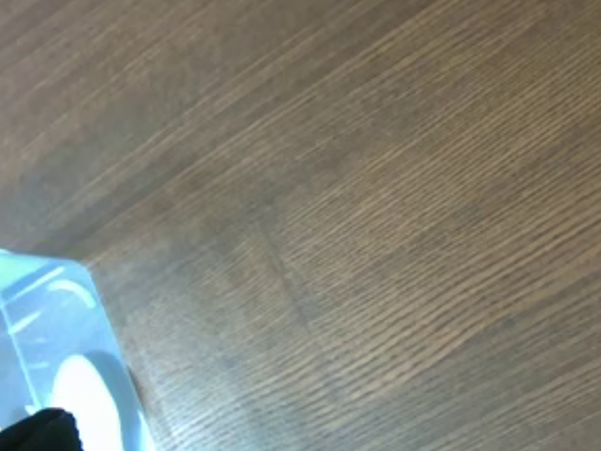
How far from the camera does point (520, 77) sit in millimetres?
283

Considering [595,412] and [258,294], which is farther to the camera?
[258,294]

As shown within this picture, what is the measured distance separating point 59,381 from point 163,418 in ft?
0.203

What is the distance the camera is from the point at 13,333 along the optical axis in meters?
0.386

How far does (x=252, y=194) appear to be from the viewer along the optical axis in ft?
1.099

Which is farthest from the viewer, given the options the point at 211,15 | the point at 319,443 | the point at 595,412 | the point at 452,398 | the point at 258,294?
the point at 211,15

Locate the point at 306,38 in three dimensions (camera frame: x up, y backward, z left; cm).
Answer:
(9.2, -33.0, -0.4)

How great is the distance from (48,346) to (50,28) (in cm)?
17.6

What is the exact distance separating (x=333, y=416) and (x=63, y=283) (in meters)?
0.163

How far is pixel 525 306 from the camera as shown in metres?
0.273

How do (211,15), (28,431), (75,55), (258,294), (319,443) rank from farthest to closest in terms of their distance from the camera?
(75,55) → (211,15) → (258,294) → (319,443) → (28,431)

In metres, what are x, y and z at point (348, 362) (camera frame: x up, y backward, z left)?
(-0.061, -0.305, -0.022)

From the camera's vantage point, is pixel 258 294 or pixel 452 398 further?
pixel 258 294

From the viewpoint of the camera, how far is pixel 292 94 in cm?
33.1

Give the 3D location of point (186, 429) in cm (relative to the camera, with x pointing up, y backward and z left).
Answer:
(-9.7, -33.8, 5.3)

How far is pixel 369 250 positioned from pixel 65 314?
0.168 metres

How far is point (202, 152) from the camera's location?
34.9cm

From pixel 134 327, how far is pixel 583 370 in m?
0.217

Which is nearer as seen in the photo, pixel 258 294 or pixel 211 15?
pixel 258 294

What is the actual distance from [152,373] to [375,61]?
0.186 meters

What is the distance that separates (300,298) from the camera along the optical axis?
1.045ft

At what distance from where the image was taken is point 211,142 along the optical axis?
1.142ft

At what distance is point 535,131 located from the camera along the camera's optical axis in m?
0.278
